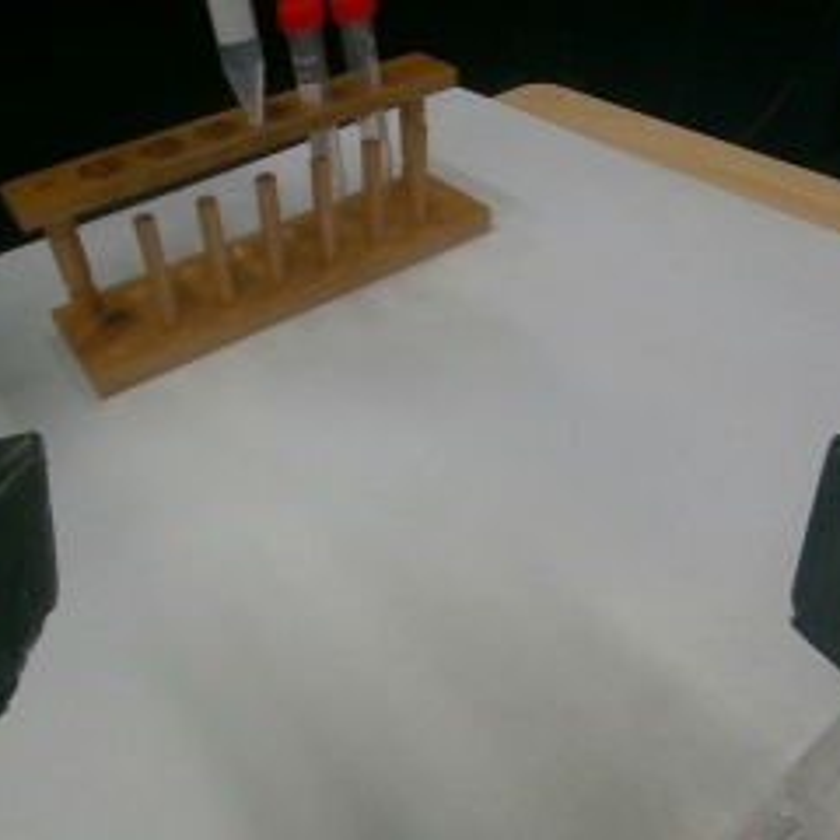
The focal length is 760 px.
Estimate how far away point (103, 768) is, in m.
0.231
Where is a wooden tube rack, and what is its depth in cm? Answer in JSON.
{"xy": [138, 323], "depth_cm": 37.6}
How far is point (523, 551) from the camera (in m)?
0.279
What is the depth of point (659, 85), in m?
1.409
